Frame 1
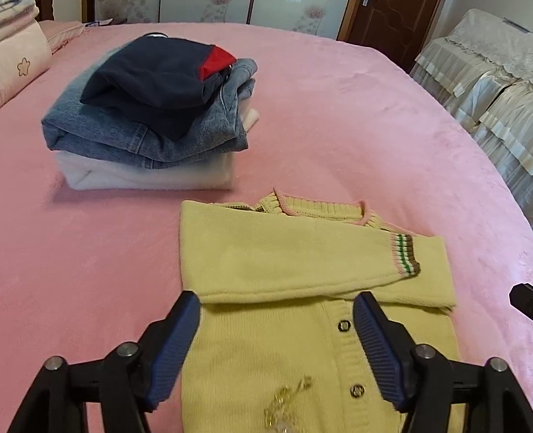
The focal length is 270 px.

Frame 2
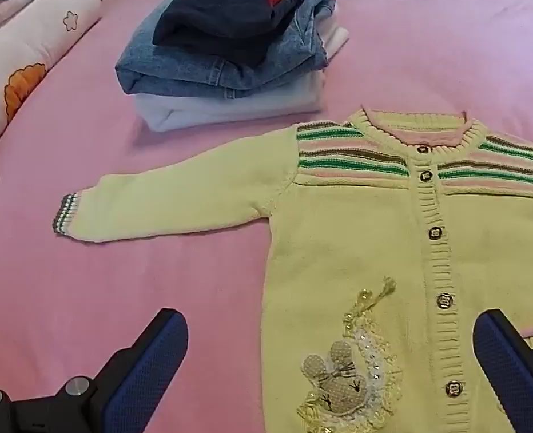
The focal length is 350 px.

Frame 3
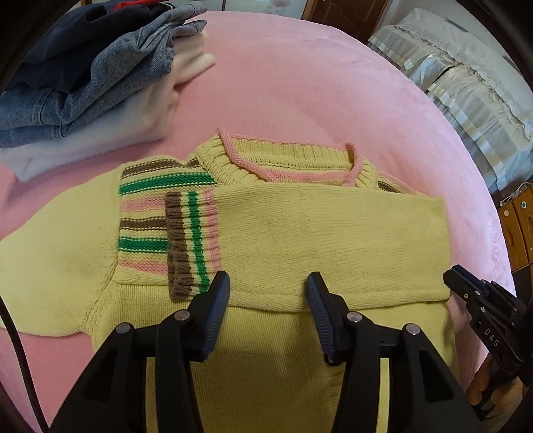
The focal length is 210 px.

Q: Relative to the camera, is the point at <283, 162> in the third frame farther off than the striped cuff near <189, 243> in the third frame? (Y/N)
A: Y
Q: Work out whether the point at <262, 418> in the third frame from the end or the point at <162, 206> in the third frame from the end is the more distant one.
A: The point at <162, 206> in the third frame from the end, it's more distant.
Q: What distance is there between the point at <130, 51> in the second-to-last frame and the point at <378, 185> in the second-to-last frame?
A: About 32.7 centimetres.
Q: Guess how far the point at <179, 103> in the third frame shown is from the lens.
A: It's about 18.6 centimetres away.
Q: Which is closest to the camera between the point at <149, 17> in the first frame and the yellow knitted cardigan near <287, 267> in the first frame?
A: The nearer one is the yellow knitted cardigan near <287, 267> in the first frame.
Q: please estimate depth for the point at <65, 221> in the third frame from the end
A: Somewhere near 27.5 centimetres.
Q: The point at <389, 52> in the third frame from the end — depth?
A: Maybe 227.7 centimetres.
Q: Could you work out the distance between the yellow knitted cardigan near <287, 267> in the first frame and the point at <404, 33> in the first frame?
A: Somewhere around 300.1 centimetres.
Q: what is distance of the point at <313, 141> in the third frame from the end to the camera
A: 46.4 centimetres.
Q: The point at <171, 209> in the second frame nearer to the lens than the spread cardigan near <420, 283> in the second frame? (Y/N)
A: N
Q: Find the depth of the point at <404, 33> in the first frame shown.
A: 208.1 centimetres or so.
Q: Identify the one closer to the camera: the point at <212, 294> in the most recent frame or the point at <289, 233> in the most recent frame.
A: The point at <212, 294> in the most recent frame, it seems.
